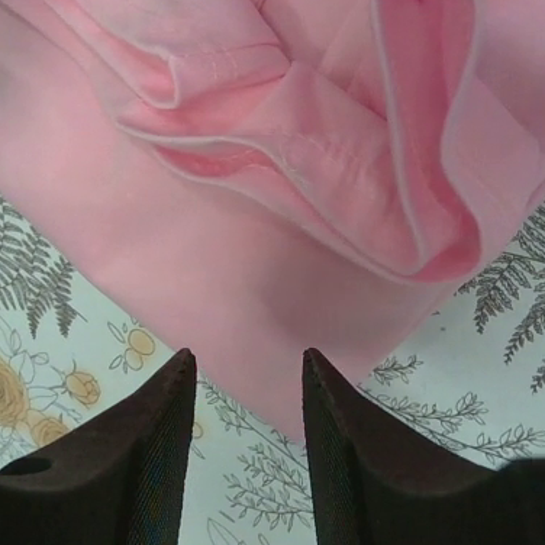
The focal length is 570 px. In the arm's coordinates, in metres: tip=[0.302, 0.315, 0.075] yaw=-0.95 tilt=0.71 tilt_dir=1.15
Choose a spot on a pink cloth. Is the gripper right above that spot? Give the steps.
Pink cloth: at (276, 136)
Going straight down, the gripper lands at: (297, 318)
Gap right in the image: about 0.005 m (as if seen from straight overhead; perspective puts the point's pixel left of the landing spot)
Gap up in the image: about 0.057 m
Image right, in the arm's axes = (cos(yaw), sin(yaw)) = (cos(-0.95), sin(-0.95)) = (0.582, -0.813)
Image up, in the arm's axes = (-sin(yaw), cos(yaw)) = (0.813, 0.582)
Move = gap right * image right + gap up * image up = 0.005 * (0.582, -0.813) + 0.057 * (0.813, 0.582) = (0.049, 0.029) m
Goal = tip + move = (0.302, 0.315) + (0.049, 0.029) = (0.351, 0.344) m
Distance to move = sqrt(0.049^2 + 0.029^2) = 0.057 m
Lined up (within 0.02 m)? 0.057 >= 0.02, so no
